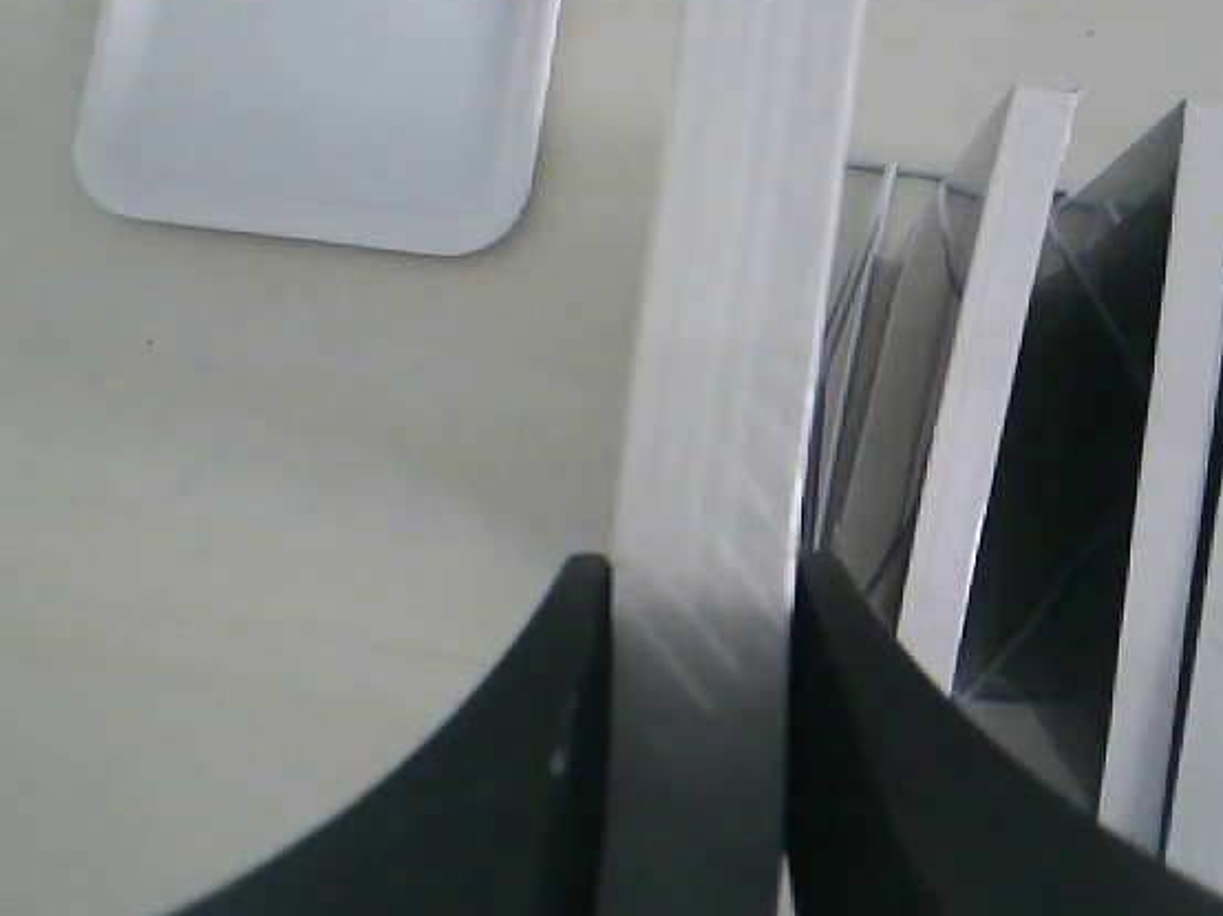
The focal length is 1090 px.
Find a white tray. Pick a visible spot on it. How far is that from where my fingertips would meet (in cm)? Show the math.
Where the fingertips would meet: at (697, 635), depth ≈ 12.0 cm
White tray: at (334, 40), depth ≈ 45.9 cm
Forward = object depth - fingertip depth = 45.9 - 12.0 = 33.9 cm
Right of the fingertips ≈ -15.4 cm
Down from the fingertips ≈ -16.0 cm
Total distance = sqrt(forward^2 + right^2 + down^2) = sqrt(33.9^2 + (-15.4)^2 + (-16.0)^2) = 40.5 cm
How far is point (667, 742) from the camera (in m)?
0.080
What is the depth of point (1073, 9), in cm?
41.6
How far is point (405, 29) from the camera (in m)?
0.455
